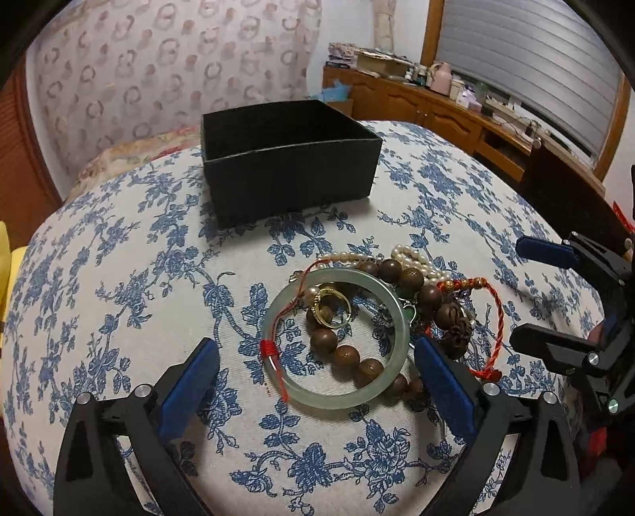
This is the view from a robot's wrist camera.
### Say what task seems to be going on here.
The robot seems to be about to pick up jewelry, perhaps to put it in the open container.

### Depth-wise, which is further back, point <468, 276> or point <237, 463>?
point <468, 276>

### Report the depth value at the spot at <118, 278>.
13.4 cm

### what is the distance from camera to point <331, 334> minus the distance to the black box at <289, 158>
-3.1 cm

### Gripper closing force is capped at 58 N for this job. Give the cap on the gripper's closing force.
58 N

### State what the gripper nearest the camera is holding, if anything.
The gripper is open and isn't holding anything.

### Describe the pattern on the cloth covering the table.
Blue flowers and leaves on white

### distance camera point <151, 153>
85.2 cm

